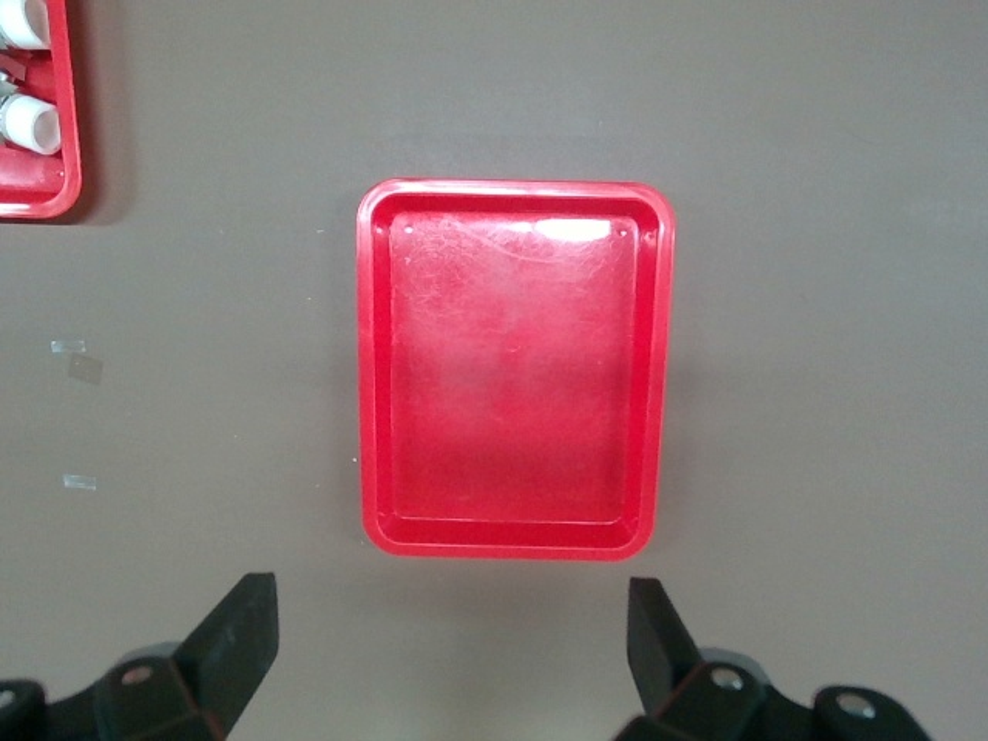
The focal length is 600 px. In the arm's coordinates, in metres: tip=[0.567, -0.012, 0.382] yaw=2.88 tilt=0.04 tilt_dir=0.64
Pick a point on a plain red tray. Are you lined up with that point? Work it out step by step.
Plain red tray: at (516, 368)
Where the gripper would land: (491, 377)
Gap right in the image ≈ 0.023 m
Gap up in the image ≈ 0.008 m
Image right, in the arm's axes = (cos(yaw), sin(yaw)) = (cos(2.88), sin(2.88)) = (-0.966, 0.259)
Image up, in the arm's axes = (-sin(yaw), cos(yaw)) = (-0.259, -0.966)
Move = gap right × image right + gap up × image up = 0.023 × (-0.966, 0.259) + 0.008 × (-0.259, -0.966) = (-0.024, -0.002) m
Goal = tip + move = (0.567, -0.012) + (-0.024, -0.002) = (0.543, -0.014) m
Length of the move = √((-0.024)² + (-0.002)²) = 0.024 m
Lined up (within 0.02 m)? 0.024 ≥ 0.02, so no
